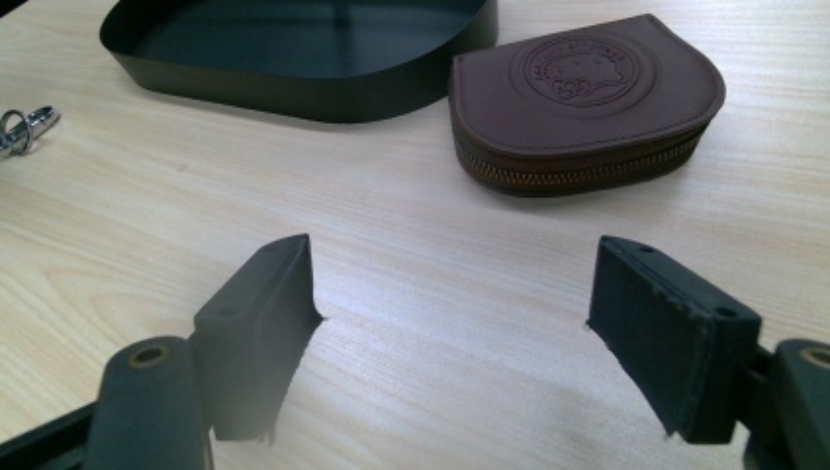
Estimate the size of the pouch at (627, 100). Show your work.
True size: about 10.8 cm
Opposite edges: (455, 137), (723, 81)
Apparent size = sqrt((723 - 455)^2 + (137 - 81)^2) = 274 px
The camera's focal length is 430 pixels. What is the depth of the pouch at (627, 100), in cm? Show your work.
Depth = focal length * true size / apparent size = 430 * 10.8 / 274 = 16.9 cm
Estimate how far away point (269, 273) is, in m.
0.082
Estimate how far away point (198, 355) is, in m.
0.067
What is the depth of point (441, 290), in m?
0.165
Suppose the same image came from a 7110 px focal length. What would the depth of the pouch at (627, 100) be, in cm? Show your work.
Depth = focal length * true size / apparent size = 7110 * 10.8 / 274 = 280.2 cm
